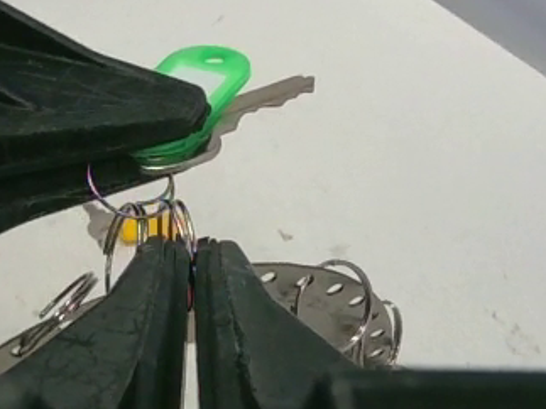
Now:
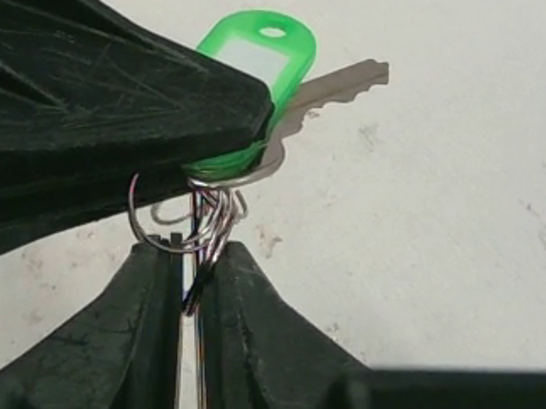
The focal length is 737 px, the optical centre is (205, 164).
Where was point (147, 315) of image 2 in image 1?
on the gripper
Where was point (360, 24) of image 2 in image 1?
[327, 156]
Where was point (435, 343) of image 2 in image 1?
out of view
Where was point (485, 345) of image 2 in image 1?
out of view
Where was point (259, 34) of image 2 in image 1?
moved
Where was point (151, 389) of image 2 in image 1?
on the gripper
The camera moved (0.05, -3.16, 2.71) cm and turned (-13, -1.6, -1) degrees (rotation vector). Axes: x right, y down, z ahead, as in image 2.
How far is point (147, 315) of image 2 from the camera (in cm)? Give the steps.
Same point in image 1: it moves with the camera, so can't triangulate
Depth ≈ 10.1 cm
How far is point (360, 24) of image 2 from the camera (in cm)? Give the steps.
Same point in image 1: (327, 156)
Lens distortion: small
Without the rotation = (327, 156) rotated by (13, 1.6, 1) degrees = (354, -13)
Disparity in y = -13 - 24 = -37 px
Pixels from centre = -13 - 164 = -177 px
Depth = (focal length * move down - pixels from centre * move ahead) / disparity = (737 * (-3.16) - (-177) * 2.71) / (-37) = (-2328.92 - (-479.67)) / (-37) = -1849.25 / (-37) = 50.0 cm
